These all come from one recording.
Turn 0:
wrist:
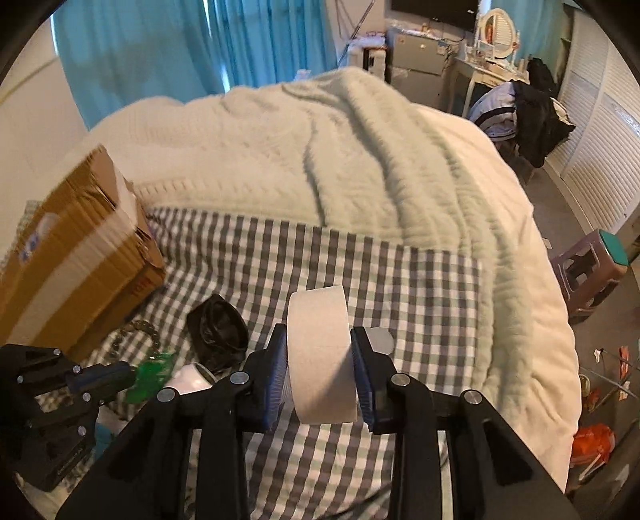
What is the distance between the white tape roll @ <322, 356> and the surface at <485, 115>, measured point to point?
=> approx 1.668 m
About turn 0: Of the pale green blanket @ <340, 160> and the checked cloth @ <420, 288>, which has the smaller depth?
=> The checked cloth is closer.
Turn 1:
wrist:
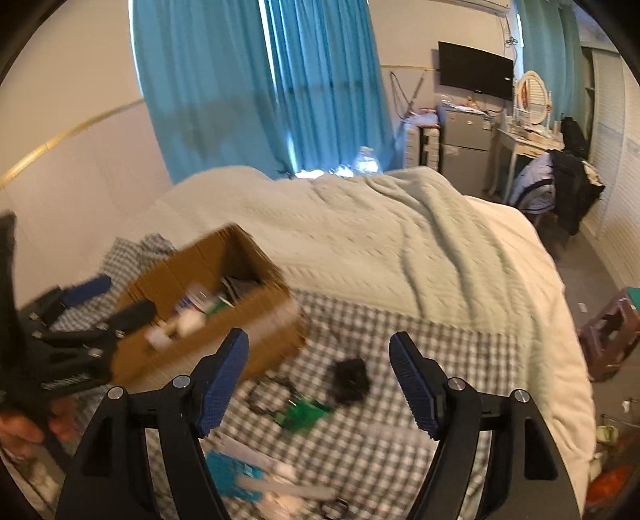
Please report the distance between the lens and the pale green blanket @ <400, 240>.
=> Maybe 0.509 m.
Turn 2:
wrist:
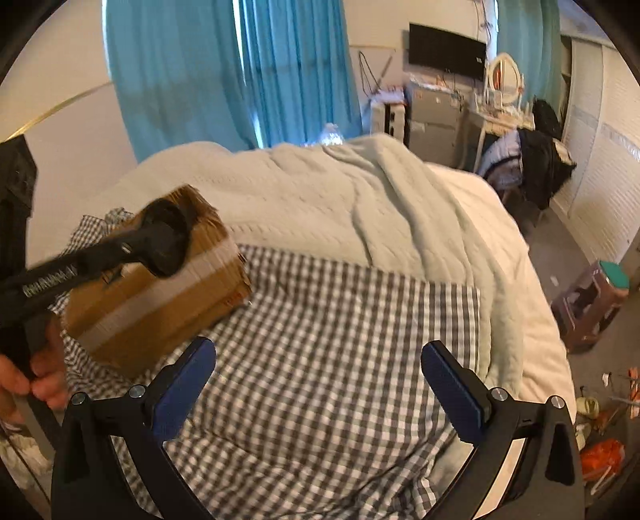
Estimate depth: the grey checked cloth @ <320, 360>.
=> Somewhere near 0.331 m.
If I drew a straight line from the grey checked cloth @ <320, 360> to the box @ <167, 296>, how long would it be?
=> approx 0.223 m
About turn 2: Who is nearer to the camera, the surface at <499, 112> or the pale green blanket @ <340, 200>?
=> Should be the pale green blanket @ <340, 200>.
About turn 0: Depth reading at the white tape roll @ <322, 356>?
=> About 0.108 m.
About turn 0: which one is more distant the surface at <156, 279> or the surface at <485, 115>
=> That's the surface at <485, 115>.
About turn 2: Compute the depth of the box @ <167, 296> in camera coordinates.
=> Looks like 0.261 m.
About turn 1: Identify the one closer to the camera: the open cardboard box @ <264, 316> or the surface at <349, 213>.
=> The closer one is the open cardboard box @ <264, 316>.
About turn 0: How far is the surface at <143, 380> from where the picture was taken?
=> It's roughly 0.170 m from the lens.
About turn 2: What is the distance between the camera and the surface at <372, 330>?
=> Around 0.358 m.
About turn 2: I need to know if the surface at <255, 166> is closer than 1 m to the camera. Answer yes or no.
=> Yes.
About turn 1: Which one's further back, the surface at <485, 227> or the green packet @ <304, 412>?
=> The surface at <485, 227> lies farther out.
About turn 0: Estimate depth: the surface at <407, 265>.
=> Close to 0.261 m.
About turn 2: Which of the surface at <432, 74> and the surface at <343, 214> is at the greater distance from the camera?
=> the surface at <432, 74>
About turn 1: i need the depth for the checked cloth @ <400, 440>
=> The checked cloth @ <400, 440> sits about 0.249 m away.
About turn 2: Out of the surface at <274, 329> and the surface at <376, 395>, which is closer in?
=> The surface at <376, 395> is closer to the camera.
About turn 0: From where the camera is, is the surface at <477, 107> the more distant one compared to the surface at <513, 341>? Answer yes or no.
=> Yes.
